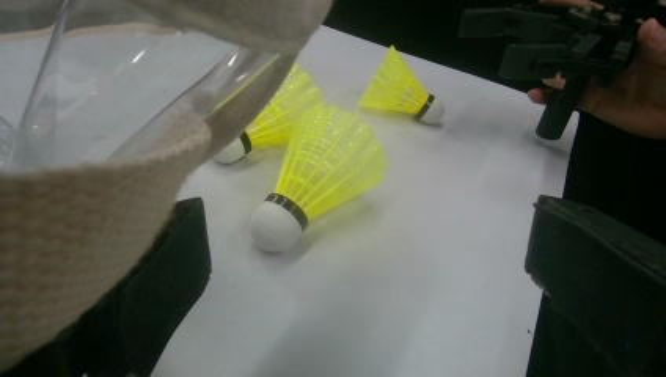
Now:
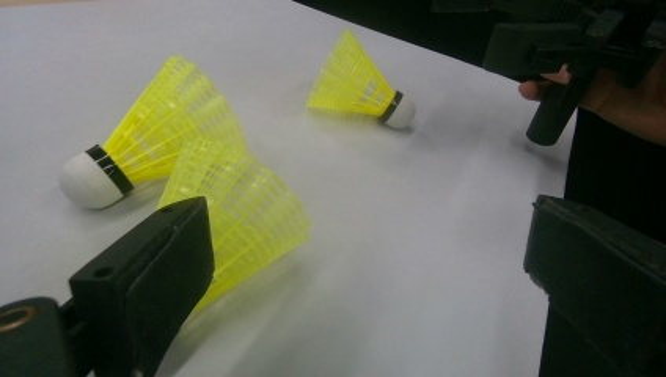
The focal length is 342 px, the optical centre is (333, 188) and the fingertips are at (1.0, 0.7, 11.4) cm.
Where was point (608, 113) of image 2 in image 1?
[601, 113]
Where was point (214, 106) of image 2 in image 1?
[311, 92]
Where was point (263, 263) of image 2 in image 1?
[357, 189]
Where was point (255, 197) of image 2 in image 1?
[358, 139]
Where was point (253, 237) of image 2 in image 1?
[354, 168]
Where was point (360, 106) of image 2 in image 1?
[401, 105]
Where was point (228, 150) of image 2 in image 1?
[339, 111]
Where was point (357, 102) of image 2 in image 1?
[399, 102]
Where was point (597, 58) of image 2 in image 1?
[581, 68]
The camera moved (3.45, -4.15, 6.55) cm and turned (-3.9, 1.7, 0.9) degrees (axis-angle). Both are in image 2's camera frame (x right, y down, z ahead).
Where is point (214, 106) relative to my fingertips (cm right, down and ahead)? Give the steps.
Same point in image 1: (311, 92)
Lens distortion: small
Corrected for the turn = (311, 92) rotated by (3.9, -1.7, -0.9) degrees = (298, 67)
Disparity in x = 298 - 214 = 84 px
Pixels from centre = 298 - 333 = -35 px
Depth = (focal length * move right - pixels from centre * move ahead) / disparity = (342 * 3.45 - (-35) * 6.55) / 84 = (1179.9 - (-229.25)) / 84 = 1409.15 / 84 = 16.8 cm
Right of the camera = (x - centre x) * depth / focal length = (214 - 333) * 16.8 / 342 = -5.8 cm
Down from the camera = (y - centre y) * depth / focal length = (106 - 188) * 16.8 / 342 = -4.0 cm
Offset = (right, down, depth) - fingertips = (-5.8, -4.0, 16.8) - (1.0, 0.7, 11.4) = (-6.8, -4.7, 5.4) cm
Is that point where the fingertips would close? no
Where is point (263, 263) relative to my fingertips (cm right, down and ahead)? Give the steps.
Same point in image 1: (357, 189)
Lens distortion: small
Corrected for the turn = (357, 189) rotated by (3.9, -1.7, -0.9) degrees = (347, 165)
Disparity in y = 165 - 263 = -98 px
Pixels from centre = 165 - 188 = -23 px
Depth = (focal length * move down - pixels from centre * move ahead) / disparity = (342 * (-4.15) - (-23) * 6.55) / (-98) = (-1419.3 - (-150.65)) / (-98) = -1268.65 / (-98) = 12.9 cm
Right of the camera = (x - centre x) * depth / focal length = (263 - 333) * 12.9 / 342 = -2.6 cm
Down from the camera = (y - centre y) * depth / focal length = (263 - 188) * 12.9 / 342 = 2.8 cm
Offset = (right, down, depth) - fingertips = (-2.6, 2.8, 12.9) - (1.0, 0.7, 11.4) = (-3.6, 2.1, 1.5) cm
Is that point where the fingertips would close? no
